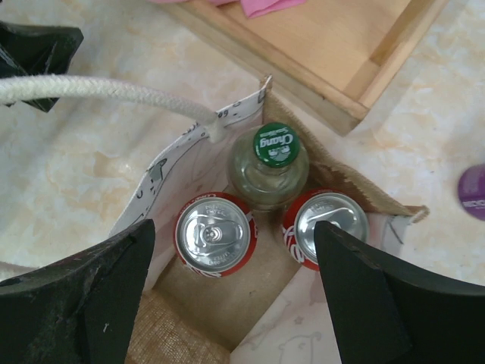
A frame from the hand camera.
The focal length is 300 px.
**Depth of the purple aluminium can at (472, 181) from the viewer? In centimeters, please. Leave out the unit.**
30.7

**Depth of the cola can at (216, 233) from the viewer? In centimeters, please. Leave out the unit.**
21.3

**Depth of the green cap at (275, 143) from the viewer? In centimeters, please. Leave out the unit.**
16.7

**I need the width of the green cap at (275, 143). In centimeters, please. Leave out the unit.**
2.6

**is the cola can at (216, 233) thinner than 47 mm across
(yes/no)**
No.

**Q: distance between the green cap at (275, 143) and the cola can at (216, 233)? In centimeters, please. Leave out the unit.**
8.2

